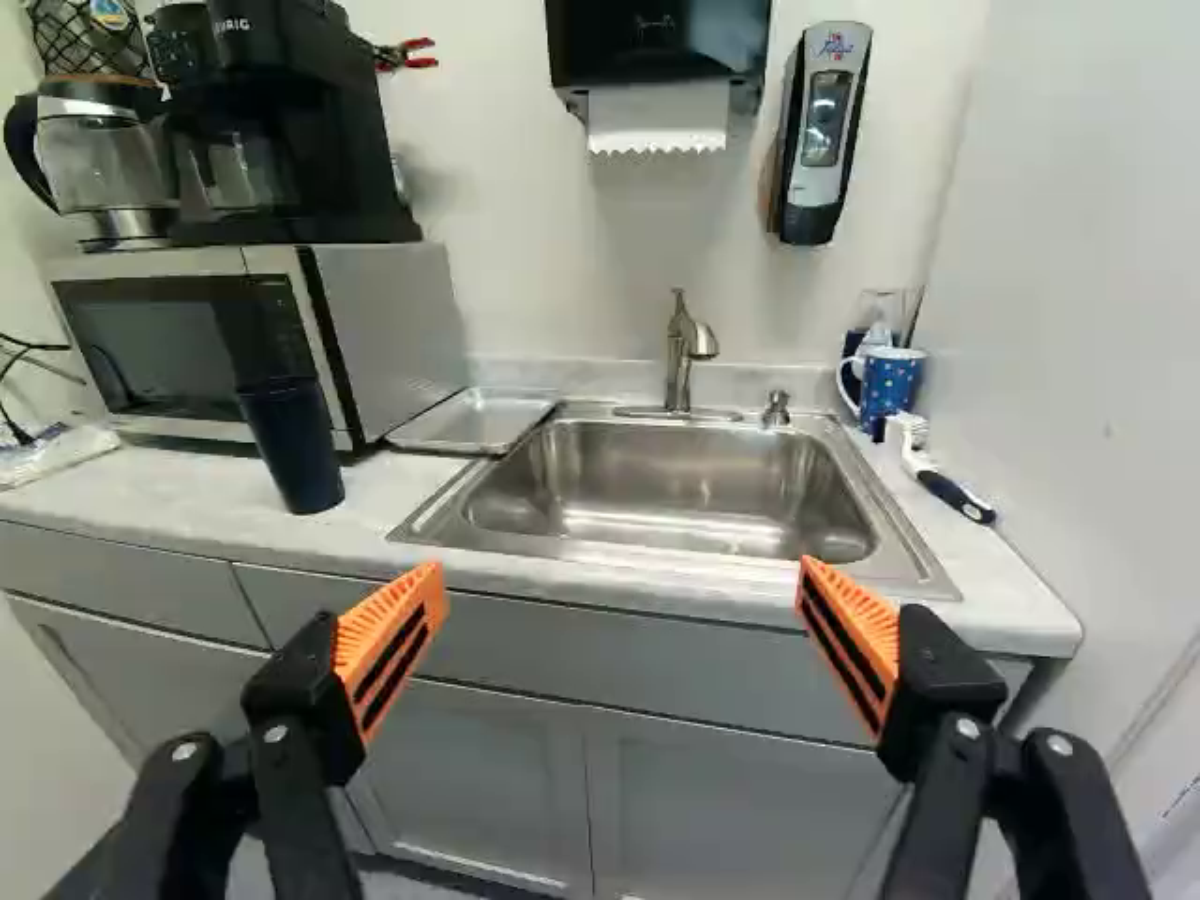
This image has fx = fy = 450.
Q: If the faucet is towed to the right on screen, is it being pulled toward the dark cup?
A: no
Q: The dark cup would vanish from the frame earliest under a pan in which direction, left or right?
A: right
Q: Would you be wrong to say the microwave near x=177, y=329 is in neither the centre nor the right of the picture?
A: no
